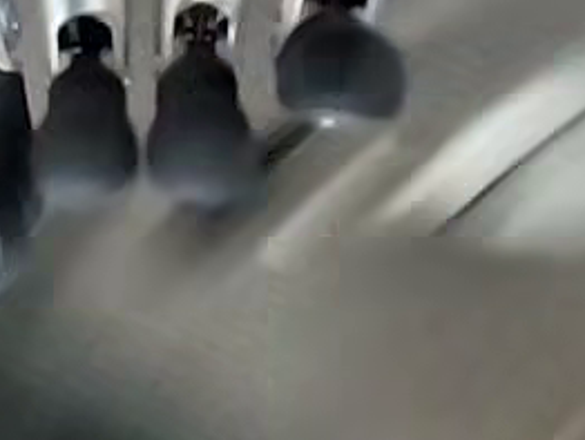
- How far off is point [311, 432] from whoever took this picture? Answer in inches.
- Looks like 21.1 inches.
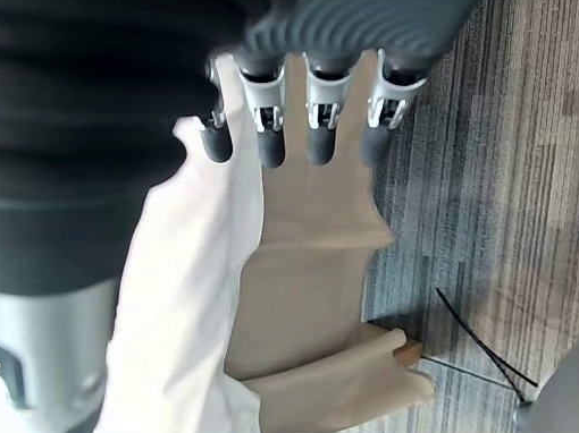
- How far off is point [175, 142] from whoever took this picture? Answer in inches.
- Looks like 2.7 inches.
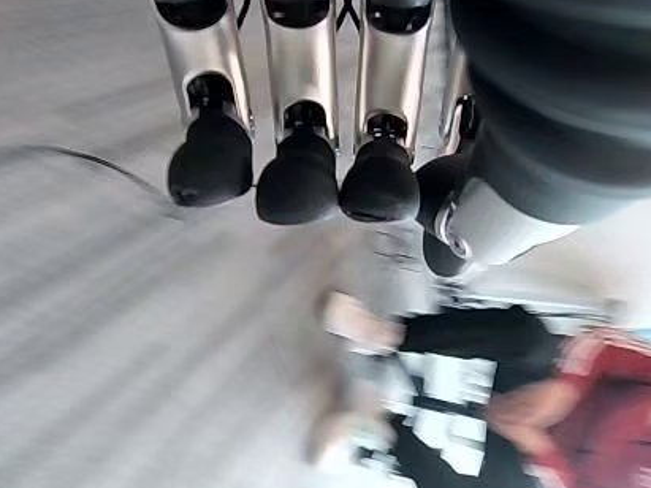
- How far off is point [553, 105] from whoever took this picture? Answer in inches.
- Looks like 2.9 inches.
